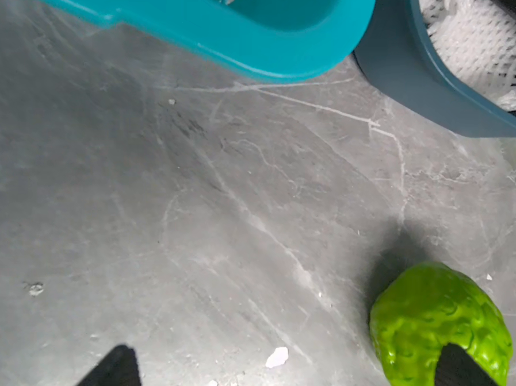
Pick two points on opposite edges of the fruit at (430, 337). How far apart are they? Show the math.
True size ≈ 6.8 cm
Edges: (378, 359), (499, 310)
Size in pixels = sqrt((499 - 378)^2 + (359 - 310)^2) = 131 px
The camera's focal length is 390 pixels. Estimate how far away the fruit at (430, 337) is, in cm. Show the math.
Depth = focal length * true size / size in pixels = 390 * 6.8 / 131 = 20.2 cm
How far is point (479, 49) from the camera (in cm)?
26.1
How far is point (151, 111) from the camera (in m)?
0.184
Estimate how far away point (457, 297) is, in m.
0.199
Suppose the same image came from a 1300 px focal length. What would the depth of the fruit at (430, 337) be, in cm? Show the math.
Depth = focal length * true size / size in pixels = 1300 * 6.8 / 131 = 67.5 cm
